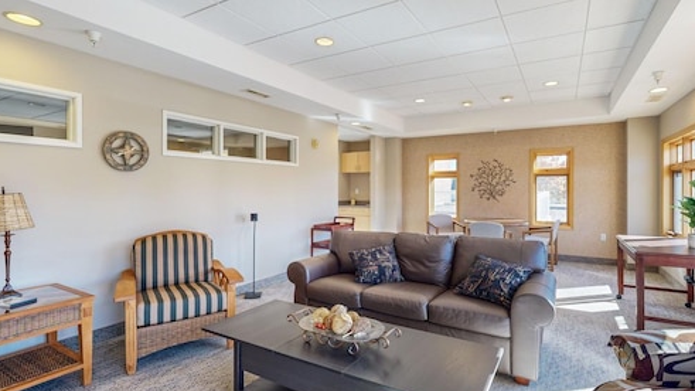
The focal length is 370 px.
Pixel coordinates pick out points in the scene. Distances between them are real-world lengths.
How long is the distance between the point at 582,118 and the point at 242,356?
18.6 feet

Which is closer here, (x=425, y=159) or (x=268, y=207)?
(x=268, y=207)

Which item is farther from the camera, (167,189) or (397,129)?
(397,129)

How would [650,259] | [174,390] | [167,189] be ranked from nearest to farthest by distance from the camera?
[174,390]
[650,259]
[167,189]

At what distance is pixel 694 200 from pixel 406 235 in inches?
105

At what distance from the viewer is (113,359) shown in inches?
119

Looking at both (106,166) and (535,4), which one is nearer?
(535,4)

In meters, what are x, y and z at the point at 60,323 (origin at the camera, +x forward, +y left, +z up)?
(2.55, 1.83, -0.82)

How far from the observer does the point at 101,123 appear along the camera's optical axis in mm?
3404

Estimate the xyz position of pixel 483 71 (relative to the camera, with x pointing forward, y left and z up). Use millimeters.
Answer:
(4105, -1591, 1443)

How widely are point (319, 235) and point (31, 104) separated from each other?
381 centimetres

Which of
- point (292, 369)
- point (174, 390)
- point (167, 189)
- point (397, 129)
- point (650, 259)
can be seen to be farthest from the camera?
point (397, 129)

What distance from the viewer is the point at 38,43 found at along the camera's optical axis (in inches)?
119

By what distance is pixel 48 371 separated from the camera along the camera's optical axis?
2.55 m

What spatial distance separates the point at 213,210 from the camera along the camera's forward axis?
4.38 meters

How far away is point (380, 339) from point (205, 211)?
296 centimetres

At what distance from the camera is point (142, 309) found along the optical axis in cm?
282

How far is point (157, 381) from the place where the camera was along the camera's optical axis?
266 cm

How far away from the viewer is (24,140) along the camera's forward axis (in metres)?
2.98

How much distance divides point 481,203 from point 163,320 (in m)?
5.68

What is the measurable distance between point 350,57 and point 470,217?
4.38 m

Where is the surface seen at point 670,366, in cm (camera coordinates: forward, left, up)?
(157, -148, -78)

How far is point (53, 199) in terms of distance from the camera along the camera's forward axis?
10.3 ft
